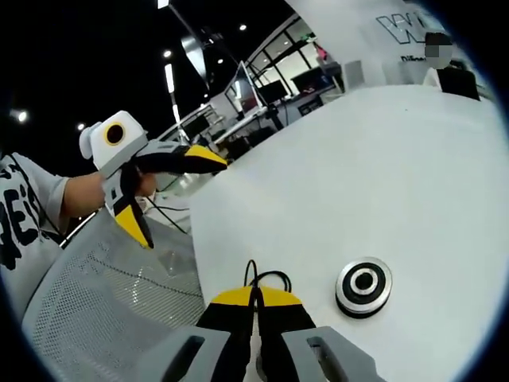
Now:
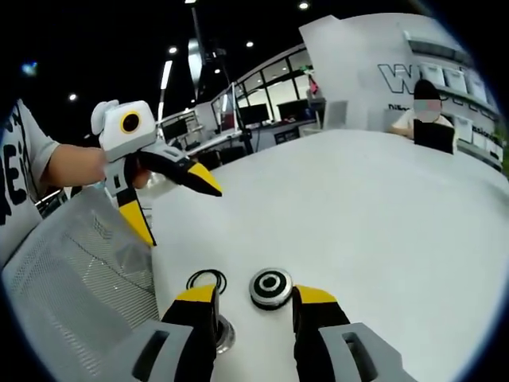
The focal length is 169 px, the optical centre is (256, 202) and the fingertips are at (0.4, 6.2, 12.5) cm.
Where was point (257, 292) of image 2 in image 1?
[346, 295]
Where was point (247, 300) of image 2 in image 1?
[331, 306]
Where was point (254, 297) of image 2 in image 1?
[341, 301]
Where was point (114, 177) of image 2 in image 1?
[112, 190]
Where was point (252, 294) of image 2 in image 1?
[339, 297]
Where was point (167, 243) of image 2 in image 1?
[205, 242]
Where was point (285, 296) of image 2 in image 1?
[384, 299]
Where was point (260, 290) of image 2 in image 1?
[351, 293]
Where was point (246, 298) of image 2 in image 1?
[328, 304]
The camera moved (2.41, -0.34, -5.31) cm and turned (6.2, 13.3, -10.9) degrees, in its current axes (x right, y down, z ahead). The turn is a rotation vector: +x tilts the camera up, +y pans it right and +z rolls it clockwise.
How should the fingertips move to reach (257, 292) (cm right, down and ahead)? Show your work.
In image 1: (346, 295)
Lens distortion: too large to triangulate
Depth by eye ≈ 13.9 cm
Right of the camera ≈ 0.1 cm
Down from the camera ≈ 8.3 cm
From the fingertips = (right, down, depth) − fingertips = (0.1, 8.3, 13.9) − (0.4, 6.2, 12.5) = (-0.3, 2.1, 1.4) cm
Between the fingers? no
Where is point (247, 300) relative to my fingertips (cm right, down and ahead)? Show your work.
In image 1: (331, 306)
Lens distortion: too large to triangulate
Depth by eye ≈ 15.0 cm
Right of the camera ≈ -0.8 cm
Down from the camera ≈ 9.9 cm
From the fingertips = (right, down, depth) − fingertips = (-0.8, 9.9, 15.0) − (0.4, 6.2, 12.5) = (-1.2, 3.7, 2.5) cm
Between the fingers? no
